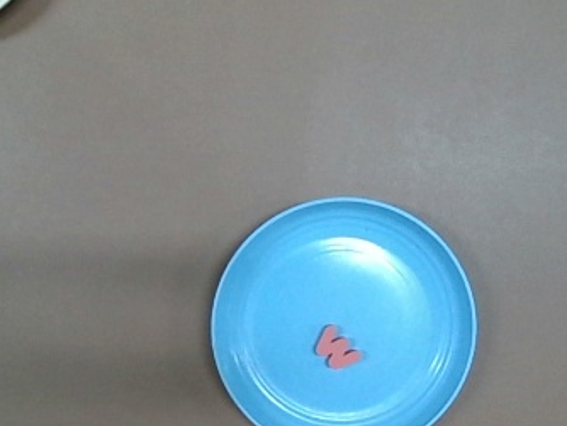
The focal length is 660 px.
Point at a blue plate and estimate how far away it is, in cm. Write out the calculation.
Position in the image: (345, 308)
Edge pixels: (213, 327), (476, 327)
Apparent size = 476 - 213 = 263 px
Actual size ~ 19.7 cm
Depth = focal length * actual size / apparent size = 660 * 19.7 / 263 = 49.4 cm
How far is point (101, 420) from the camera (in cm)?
52.7
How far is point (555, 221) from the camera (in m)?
0.502
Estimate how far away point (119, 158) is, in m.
0.504
